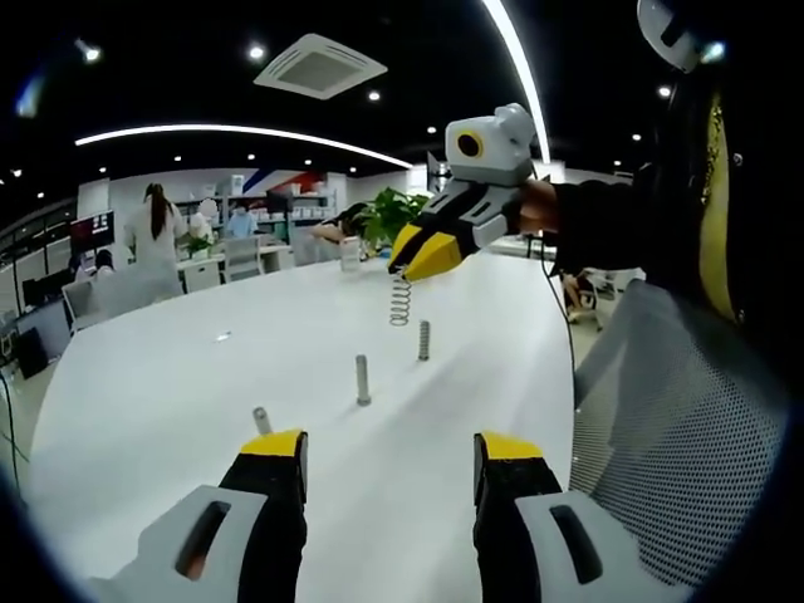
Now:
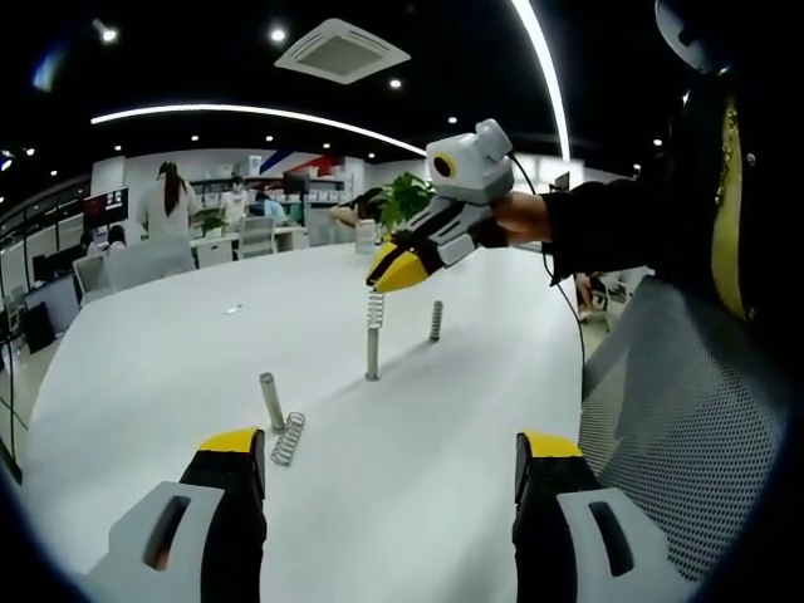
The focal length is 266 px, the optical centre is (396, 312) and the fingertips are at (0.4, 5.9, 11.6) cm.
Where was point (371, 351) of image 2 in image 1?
[360, 375]
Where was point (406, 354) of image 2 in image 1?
[396, 376]
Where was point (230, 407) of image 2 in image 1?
[228, 437]
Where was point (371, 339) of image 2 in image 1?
[359, 365]
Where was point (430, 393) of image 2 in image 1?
[422, 415]
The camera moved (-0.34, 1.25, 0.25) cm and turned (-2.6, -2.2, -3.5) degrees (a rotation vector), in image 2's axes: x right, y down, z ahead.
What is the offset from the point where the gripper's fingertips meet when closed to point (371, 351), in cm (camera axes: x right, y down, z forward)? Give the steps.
Match in image 1: (360, 375)
Lens distortion: too large to triangulate
Depth by eye ≈ 27.8 cm
Right of the camera = (x - centre x) · depth / focal length = (371 - 396) · 27.8 / 266 = -2.6 cm
Down from the camera = (y - centre y) · depth / focal length = (351 - 312) · 27.8 / 266 = 4.1 cm
From the fingertips = (right, down, depth) - fingertips = (-2.6, 4.1, 27.8) - (0.4, 5.9, 11.6) = (-3.0, -1.8, 16.2) cm
Is that point where the fingertips would close? no
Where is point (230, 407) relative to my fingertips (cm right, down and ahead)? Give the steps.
Match in image 1: (228, 437)
Lens distortion: too large to triangulate
Depth by eye ≈ 21.9 cm
Right of the camera ≈ -16.8 cm
Down from the camera ≈ 9.7 cm
From the fingertips = (right, down, depth) - fingertips = (-16.8, 9.7, 21.9) - (0.4, 5.9, 11.6) = (-17.2, 3.8, 10.3) cm
Is that point where the fingertips would close? no
